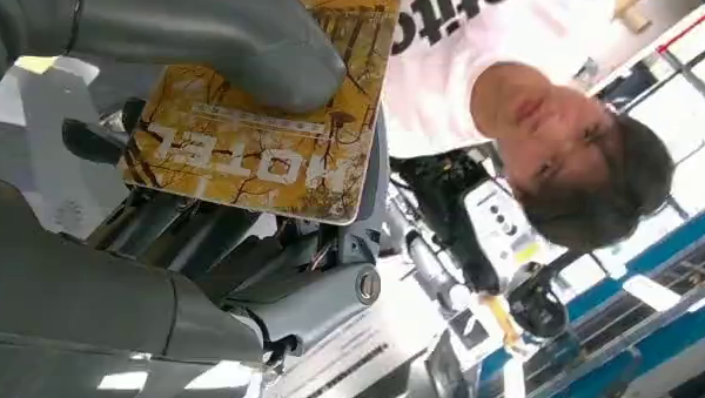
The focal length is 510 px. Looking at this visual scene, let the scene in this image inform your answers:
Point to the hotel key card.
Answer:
(247,148)

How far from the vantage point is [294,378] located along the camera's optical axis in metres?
6.07

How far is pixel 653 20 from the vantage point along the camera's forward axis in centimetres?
256.0

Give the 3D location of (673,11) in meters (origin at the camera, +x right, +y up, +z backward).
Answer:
(1.610, 0.944, -2.537)

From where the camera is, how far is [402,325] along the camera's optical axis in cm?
589.5

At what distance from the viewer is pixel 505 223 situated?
182.3cm

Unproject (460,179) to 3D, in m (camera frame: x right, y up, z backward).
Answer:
(0.403, 0.077, -1.932)

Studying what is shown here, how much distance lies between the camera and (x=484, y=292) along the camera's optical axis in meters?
1.84

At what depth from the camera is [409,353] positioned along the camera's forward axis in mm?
5854

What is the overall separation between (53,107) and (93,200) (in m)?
0.34

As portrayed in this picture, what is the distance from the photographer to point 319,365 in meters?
6.04

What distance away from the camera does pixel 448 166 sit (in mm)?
1961
